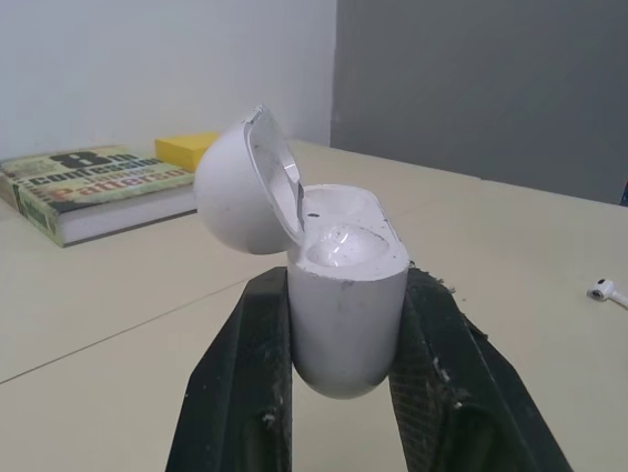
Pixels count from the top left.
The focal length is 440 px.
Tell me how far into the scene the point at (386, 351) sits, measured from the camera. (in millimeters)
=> 75 mm
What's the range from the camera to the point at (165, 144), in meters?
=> 0.653 m
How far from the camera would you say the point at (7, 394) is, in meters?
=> 0.215 m
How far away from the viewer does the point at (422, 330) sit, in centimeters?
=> 6.8 cm
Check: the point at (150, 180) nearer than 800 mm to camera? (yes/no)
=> yes
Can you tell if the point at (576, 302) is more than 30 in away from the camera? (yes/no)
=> no
